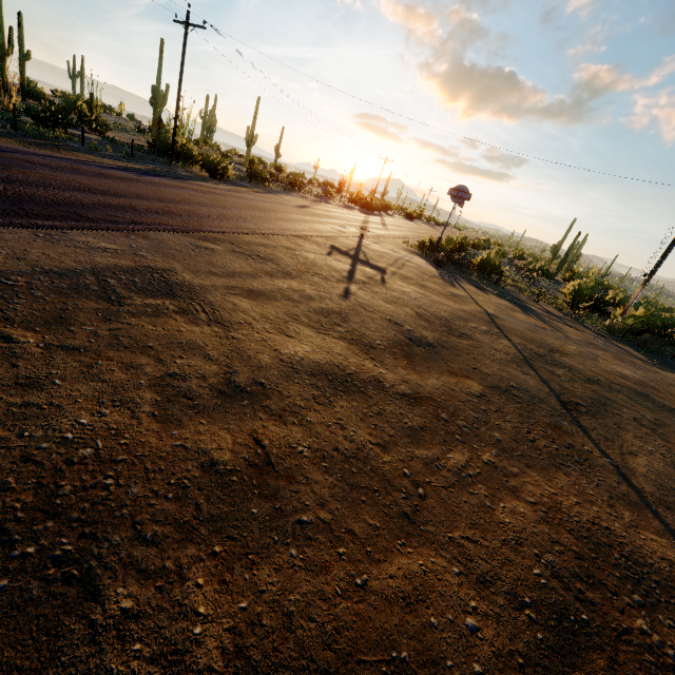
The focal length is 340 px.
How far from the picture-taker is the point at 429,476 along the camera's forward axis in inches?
160

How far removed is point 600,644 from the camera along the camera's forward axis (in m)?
2.93

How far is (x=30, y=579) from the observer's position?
6.48ft

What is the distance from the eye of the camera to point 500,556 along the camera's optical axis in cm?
337

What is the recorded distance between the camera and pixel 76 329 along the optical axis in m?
4.02

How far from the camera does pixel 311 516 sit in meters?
2.99

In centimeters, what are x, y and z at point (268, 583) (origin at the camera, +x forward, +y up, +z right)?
(240, -175, -49)

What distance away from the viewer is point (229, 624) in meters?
2.11

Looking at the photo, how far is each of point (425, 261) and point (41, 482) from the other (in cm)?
2032

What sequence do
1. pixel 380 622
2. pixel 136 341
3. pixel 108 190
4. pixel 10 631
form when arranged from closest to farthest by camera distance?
pixel 10 631 < pixel 380 622 < pixel 136 341 < pixel 108 190

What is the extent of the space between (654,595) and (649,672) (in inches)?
41.5

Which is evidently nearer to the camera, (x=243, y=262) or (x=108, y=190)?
(x=243, y=262)

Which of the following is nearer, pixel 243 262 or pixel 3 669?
pixel 3 669

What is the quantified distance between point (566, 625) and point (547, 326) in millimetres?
13722

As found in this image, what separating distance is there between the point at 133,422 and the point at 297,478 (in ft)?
5.32

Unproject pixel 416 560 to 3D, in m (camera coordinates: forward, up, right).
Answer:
(3.00, -1.98, 0.70)

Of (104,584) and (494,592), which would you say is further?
(494,592)

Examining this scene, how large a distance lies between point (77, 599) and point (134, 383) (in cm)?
200

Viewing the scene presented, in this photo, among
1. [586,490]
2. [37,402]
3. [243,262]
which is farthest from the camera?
[243,262]

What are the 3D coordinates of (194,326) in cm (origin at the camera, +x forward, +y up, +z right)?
(496, 16, -210)

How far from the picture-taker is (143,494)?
259 cm

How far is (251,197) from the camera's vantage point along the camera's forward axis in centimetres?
1962

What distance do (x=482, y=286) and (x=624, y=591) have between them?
17.1 metres
